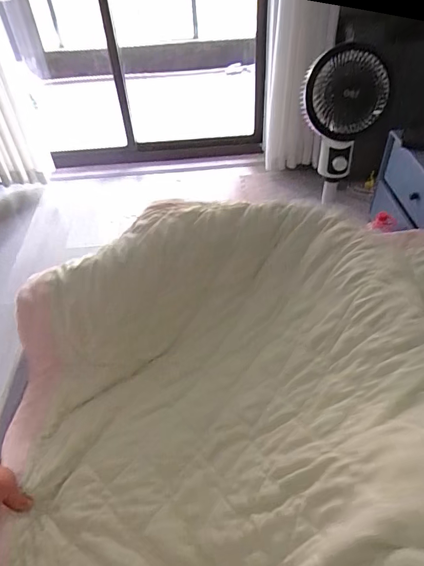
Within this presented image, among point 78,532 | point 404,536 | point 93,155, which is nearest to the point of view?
point 404,536

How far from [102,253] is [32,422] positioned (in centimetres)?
29.9

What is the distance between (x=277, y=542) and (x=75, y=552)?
0.267 meters

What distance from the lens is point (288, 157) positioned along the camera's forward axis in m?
2.309

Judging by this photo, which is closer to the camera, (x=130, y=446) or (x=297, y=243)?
(x=130, y=446)

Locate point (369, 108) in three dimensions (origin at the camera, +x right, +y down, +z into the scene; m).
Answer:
(0.426, -0.473, 1.104)

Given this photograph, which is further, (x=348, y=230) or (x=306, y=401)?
(x=348, y=230)

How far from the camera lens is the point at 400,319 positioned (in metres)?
0.527

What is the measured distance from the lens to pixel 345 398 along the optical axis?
503 millimetres

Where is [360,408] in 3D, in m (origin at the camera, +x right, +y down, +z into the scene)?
(0.174, 0.147, 0.478)

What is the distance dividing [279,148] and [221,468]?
201.9cm

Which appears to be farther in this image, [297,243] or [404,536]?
[297,243]

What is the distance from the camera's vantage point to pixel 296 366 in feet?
1.952

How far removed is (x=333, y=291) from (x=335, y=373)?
0.465 ft

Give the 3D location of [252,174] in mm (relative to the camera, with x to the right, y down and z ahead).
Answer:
(224, -604, 2268)

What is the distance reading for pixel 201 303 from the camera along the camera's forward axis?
72.9 centimetres

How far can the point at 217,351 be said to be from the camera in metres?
0.707

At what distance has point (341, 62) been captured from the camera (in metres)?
0.968

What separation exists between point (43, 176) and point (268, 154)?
1332 mm

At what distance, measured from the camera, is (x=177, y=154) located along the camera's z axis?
2430 millimetres

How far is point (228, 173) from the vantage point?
7.561 feet

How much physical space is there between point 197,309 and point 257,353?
0.134 metres

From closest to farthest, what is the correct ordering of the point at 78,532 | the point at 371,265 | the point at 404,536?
the point at 404,536, the point at 78,532, the point at 371,265
